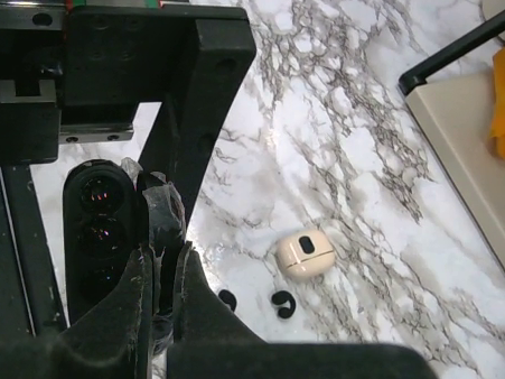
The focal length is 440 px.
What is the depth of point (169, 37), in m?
0.146
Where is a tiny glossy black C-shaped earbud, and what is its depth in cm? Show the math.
Location: (282, 297)
Edge pixels: (278, 292), (290, 316)
Size in the image = √((290 - 278)² + (316 - 292)²) = 27 px
True size ≈ 2.5 cm
Depth = focal length · true size / size in the image = 440 · 2.5 / 27 = 40.7 cm
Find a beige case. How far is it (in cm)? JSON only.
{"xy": [502, 193], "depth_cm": 45.3}
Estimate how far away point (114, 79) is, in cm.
16.1
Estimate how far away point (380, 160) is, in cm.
49.4
